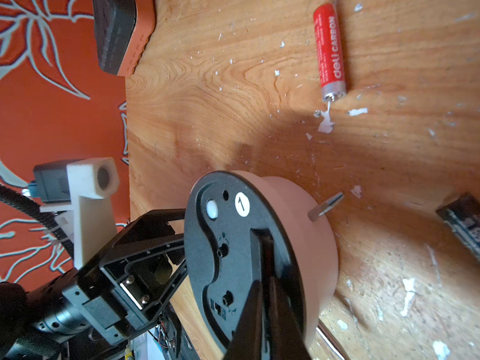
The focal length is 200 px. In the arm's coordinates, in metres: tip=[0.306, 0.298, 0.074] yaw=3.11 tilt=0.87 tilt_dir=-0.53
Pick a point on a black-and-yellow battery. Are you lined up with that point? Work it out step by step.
Black-and-yellow battery: at (466, 216)
Spot straight below the gripper: (268, 290)
Offset right in the picture ≈ 0.064 m
Offset up in the picture ≈ 0.038 m
Picture right, in the arm's axes = (cos(yaw), sin(yaw)) = (cos(3.11), sin(3.11)) = (-1.000, 0.032)
Picture up, in the arm's axes = (-sin(yaw), cos(yaw)) = (-0.032, -1.000)
Move = offset right × picture right + offset up × picture up = 0.064 × (-1.000, 0.032) + 0.038 × (-0.032, -1.000) = (-0.065, -0.036) m
New position = tip + move = (0.306, 0.298) + (-0.065, -0.036) = (0.241, 0.262) m
Length of the move = √((-0.065)² + (-0.036)²) = 0.074 m
Lined up (within 0.02 m)? 0.074 ≥ 0.02, so no
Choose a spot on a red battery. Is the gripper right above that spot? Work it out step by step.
Red battery: at (328, 36)
Spot straight below the gripper: (268, 290)
Offset right in the picture ≈ 0.003 m
Offset up in the picture ≈ 0.121 m
Picture right, in the arm's axes = (cos(yaw), sin(yaw)) = (cos(3.11), sin(3.11)) = (-1.000, 0.032)
Picture up, in the arm's axes = (-sin(yaw), cos(yaw)) = (-0.032, -1.000)
Move = offset right × picture right + offset up × picture up = 0.003 × (-1.000, 0.032) + 0.121 × (-0.032, -1.000) = (-0.007, -0.121) m
New position = tip + move = (0.306, 0.298) + (-0.007, -0.121) = (0.299, 0.177) m
Length of the move = √((-0.007)² + (-0.121)²) = 0.121 m
Lined up (within 0.02 m)? 0.121 ≥ 0.02, so no
